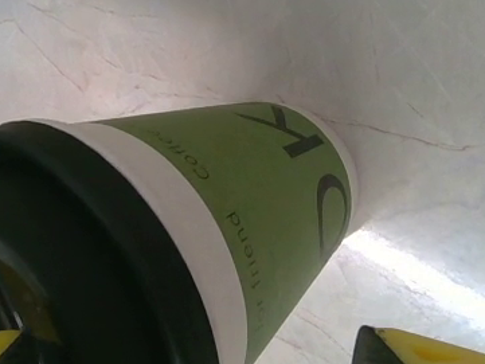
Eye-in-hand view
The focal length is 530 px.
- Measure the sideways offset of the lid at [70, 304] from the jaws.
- 2.1 cm left
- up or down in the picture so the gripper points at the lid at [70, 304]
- up
